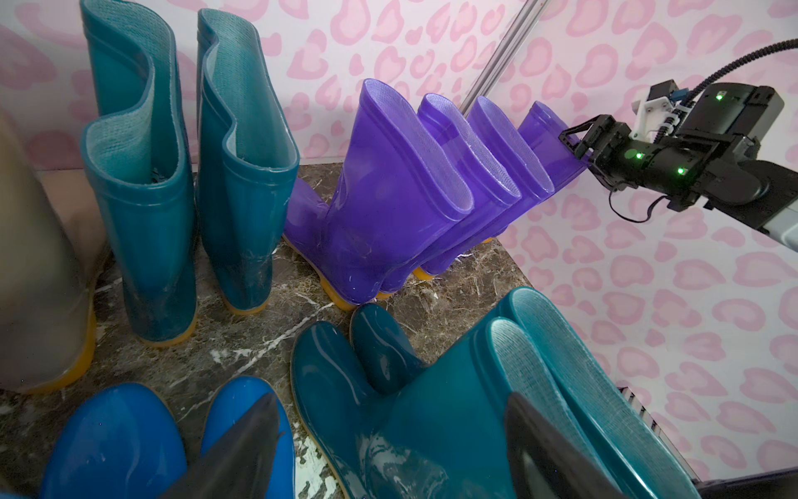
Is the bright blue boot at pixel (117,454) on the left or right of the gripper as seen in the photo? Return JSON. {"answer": "left"}
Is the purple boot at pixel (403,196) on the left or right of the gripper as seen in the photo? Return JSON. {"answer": "right"}
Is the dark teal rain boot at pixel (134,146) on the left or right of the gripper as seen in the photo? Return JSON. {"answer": "left"}
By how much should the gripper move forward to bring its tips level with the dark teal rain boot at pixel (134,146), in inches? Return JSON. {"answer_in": 3.8}
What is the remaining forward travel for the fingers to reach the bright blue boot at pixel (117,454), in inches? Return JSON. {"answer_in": 2.9}
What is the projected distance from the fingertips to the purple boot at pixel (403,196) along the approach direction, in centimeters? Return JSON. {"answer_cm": 19.9}
